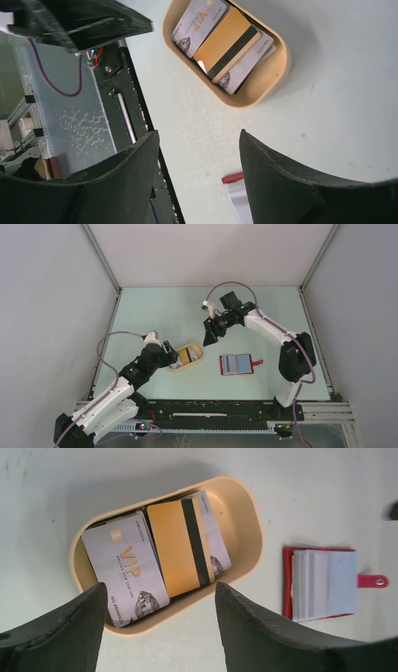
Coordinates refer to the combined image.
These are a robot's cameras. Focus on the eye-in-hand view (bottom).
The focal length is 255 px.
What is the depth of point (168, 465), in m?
0.266
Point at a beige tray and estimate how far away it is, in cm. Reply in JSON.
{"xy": [249, 528], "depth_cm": 27.3}
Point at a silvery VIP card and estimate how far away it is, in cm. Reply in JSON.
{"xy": [127, 570], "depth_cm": 21.7}
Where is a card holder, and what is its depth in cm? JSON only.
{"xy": [322, 584], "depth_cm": 35.1}
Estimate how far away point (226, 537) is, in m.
0.291
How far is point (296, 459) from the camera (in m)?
0.350
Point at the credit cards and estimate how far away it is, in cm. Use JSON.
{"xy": [180, 548], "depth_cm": 24.0}
